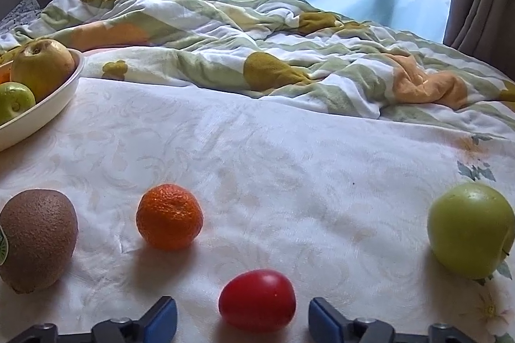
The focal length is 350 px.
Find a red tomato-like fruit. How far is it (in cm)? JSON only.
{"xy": [257, 302], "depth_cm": 14.2}
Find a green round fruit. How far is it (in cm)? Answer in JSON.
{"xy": [472, 220], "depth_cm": 15.1}
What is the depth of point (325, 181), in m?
0.224
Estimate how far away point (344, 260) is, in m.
0.184
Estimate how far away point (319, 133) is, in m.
0.261
